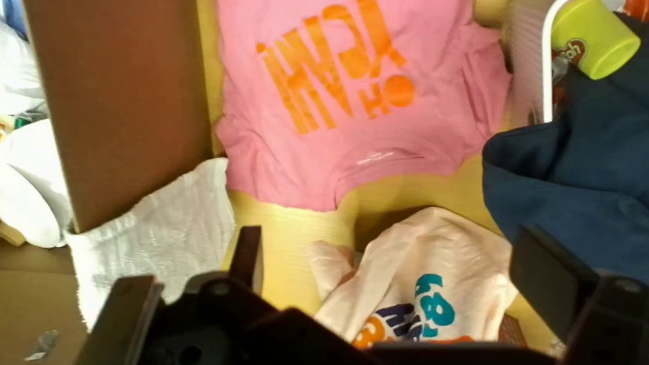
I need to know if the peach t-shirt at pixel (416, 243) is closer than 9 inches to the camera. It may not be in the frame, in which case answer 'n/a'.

nope

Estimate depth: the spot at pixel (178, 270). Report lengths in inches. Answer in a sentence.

Relative to the camera, the spot at pixel (178, 270) sits at a depth of 17.1 inches.

